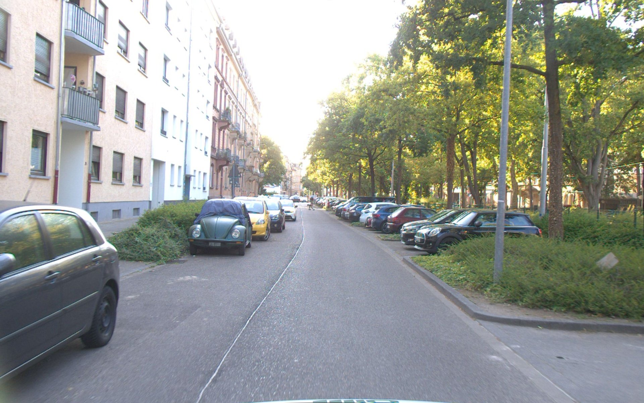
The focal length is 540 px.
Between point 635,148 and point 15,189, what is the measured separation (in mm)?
37257

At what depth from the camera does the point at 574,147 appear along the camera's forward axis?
32.5 meters

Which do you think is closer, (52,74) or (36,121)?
(36,121)

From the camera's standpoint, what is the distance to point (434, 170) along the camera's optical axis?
6115cm

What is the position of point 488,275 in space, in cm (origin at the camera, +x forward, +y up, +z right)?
(963, -131, 287)

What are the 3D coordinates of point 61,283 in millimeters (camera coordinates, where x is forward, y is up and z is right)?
(4503, -678, -2213)

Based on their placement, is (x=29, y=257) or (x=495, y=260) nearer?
(x=29, y=257)

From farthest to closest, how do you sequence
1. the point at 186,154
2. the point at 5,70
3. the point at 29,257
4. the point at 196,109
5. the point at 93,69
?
1. the point at 196,109
2. the point at 186,154
3. the point at 93,69
4. the point at 5,70
5. the point at 29,257

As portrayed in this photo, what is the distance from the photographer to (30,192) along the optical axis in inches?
626

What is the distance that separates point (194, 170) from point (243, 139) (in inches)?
1264

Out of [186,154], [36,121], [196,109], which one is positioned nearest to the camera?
[36,121]

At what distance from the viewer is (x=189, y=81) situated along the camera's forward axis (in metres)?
40.4

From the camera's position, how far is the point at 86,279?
506cm

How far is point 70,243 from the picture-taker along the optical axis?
195 inches

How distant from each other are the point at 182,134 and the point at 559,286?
32555mm

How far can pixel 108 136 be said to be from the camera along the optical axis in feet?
74.1

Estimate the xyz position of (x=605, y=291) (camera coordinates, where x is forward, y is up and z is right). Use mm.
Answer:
(7928, -1295, 4074)

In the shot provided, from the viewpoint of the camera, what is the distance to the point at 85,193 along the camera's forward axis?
66.4ft

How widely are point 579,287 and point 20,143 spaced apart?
47.7ft

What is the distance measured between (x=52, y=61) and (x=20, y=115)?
269 cm

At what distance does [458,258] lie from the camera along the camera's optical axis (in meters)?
12.2

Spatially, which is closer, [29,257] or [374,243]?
[29,257]

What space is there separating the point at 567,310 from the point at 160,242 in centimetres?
973
